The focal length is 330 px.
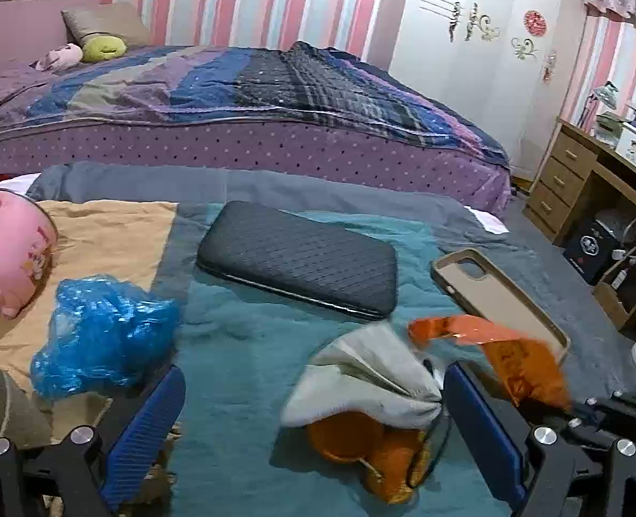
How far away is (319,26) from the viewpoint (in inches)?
84.44

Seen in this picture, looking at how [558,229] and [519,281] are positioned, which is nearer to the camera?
[519,281]

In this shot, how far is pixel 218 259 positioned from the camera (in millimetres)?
233

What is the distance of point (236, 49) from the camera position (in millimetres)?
1766

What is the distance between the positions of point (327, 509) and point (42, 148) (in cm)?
99.1

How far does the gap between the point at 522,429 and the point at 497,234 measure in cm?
36.0

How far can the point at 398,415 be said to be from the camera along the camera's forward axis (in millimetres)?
152

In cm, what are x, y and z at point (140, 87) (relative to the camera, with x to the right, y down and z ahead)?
(-47.0, -46.7, 71.6)

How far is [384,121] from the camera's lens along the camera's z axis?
79.2 cm

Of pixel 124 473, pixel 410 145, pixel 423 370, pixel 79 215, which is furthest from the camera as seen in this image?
pixel 410 145

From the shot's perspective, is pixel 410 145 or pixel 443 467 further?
pixel 410 145

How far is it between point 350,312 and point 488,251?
0.20 meters

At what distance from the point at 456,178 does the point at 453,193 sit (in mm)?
45

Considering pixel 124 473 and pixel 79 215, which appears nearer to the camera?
pixel 124 473

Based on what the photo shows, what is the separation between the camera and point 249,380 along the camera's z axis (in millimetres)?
185

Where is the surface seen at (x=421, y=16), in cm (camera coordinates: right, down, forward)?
(66.7, -156.2, 164.7)

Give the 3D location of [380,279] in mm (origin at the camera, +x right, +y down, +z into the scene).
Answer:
(48, 16, 254)

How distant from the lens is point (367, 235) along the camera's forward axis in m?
0.31

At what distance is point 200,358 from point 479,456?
0.17 meters

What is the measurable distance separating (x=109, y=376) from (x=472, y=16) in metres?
2.54

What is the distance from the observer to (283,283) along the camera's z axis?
0.770ft

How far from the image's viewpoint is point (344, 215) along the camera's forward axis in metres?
0.32

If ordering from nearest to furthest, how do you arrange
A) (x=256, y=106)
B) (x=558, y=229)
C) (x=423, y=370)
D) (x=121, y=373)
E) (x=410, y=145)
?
(x=121, y=373)
(x=423, y=370)
(x=256, y=106)
(x=410, y=145)
(x=558, y=229)
